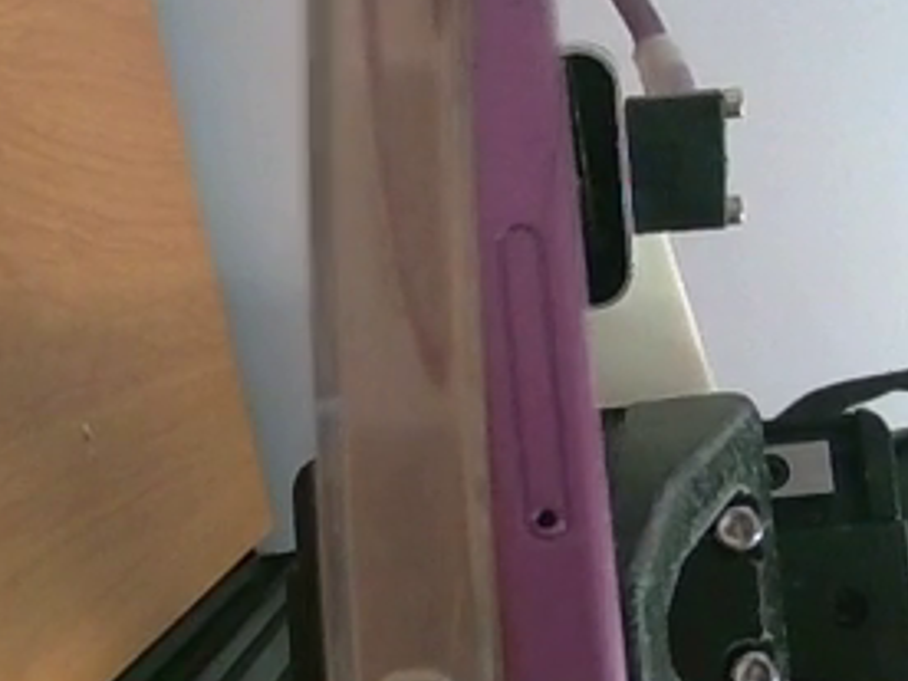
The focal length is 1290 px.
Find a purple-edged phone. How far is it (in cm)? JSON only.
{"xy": [475, 659], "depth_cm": 8.1}
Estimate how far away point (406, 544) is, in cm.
8.2
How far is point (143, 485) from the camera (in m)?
0.558
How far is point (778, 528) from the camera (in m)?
0.214
